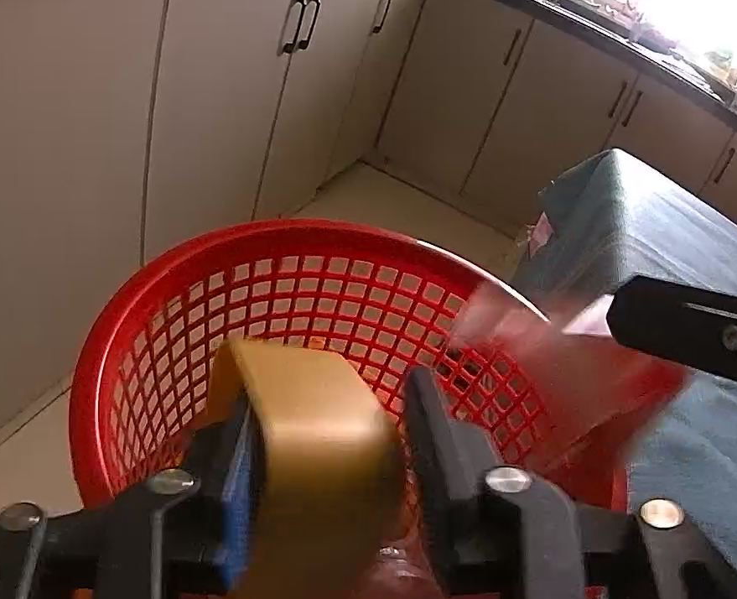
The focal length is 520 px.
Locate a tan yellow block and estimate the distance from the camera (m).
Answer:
(319, 471), 0.089 m

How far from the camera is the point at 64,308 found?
72.8cm

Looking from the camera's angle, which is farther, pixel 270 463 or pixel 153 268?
pixel 153 268

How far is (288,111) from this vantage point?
1.096m

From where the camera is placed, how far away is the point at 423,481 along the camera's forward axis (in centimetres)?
8.8

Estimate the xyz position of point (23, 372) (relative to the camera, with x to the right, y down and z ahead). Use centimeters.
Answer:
(-55.5, 13.2, 69.5)

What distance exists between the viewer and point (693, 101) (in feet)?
4.191

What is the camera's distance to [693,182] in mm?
1386

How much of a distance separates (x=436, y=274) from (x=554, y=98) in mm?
1464

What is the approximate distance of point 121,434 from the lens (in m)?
0.162

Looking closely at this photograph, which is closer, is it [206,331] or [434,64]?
[206,331]

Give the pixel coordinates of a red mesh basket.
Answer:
[260, 245]

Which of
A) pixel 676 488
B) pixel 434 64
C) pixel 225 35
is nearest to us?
pixel 676 488

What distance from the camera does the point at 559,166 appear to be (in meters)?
1.568

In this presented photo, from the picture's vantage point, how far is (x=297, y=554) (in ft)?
0.296

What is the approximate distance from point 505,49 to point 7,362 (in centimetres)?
155.5

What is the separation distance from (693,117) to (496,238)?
2.631ft

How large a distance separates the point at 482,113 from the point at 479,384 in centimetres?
153.1

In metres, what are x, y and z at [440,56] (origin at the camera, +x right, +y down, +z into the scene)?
(0.245, -0.788, 1.544)
